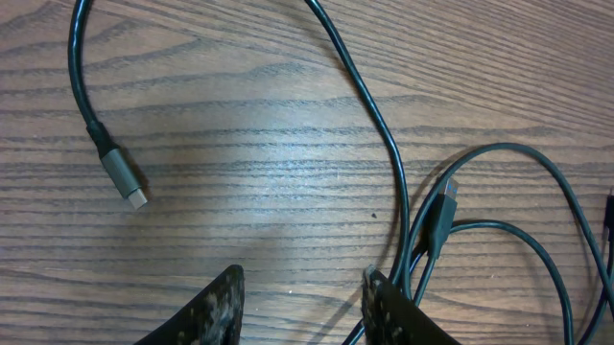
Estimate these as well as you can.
Operator: Is the spot at (345, 77) more in the foreground than the spot at (541, 223)? (yes/no)
Robot: yes
